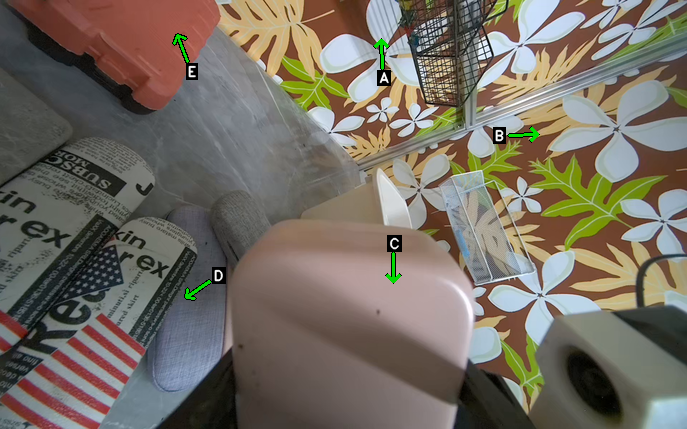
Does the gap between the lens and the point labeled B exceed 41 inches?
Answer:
no
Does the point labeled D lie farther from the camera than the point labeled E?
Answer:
no
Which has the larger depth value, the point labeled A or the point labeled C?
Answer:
the point labeled A
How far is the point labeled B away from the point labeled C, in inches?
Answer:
34.3 inches
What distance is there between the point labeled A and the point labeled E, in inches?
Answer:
15.2 inches
